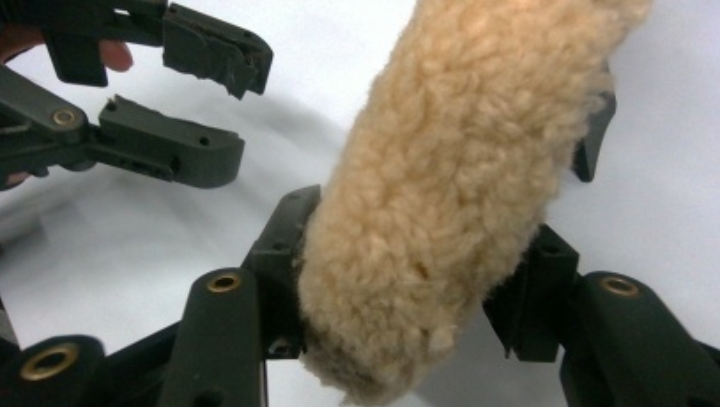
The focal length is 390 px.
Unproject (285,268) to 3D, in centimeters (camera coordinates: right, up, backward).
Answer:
(-1.3, -1.2, -7.0)

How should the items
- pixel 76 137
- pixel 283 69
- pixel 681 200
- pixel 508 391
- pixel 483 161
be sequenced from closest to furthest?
pixel 483 161 < pixel 76 137 < pixel 508 391 < pixel 681 200 < pixel 283 69

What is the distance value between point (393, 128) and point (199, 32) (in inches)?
4.95

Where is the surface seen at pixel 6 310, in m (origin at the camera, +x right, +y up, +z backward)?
(-0.177, -0.054, -0.191)

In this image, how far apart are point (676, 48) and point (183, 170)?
0.836ft

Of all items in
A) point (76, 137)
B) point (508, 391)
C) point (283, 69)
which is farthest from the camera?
point (283, 69)

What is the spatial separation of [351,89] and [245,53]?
3.94 inches

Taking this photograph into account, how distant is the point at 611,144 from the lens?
7.13 inches

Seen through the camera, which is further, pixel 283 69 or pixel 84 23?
pixel 283 69

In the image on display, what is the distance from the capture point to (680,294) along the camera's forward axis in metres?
0.14

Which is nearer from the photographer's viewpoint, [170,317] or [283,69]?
[170,317]

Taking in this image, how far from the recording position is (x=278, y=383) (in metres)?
0.15

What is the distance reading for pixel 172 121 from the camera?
0.376 feet

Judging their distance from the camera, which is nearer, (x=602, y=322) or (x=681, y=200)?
(x=602, y=322)

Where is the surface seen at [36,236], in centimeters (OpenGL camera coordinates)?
(-18.3, -1.8, -21.5)

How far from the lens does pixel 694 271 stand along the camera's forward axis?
144mm

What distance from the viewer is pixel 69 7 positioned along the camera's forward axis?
0.13 metres

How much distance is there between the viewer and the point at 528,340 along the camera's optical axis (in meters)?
0.07

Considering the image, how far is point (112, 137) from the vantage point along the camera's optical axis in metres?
0.11

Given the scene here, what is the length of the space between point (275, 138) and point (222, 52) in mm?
83

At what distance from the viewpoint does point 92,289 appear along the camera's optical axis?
18.8 cm

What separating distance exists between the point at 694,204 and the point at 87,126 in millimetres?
222

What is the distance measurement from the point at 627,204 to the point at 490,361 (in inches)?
3.57
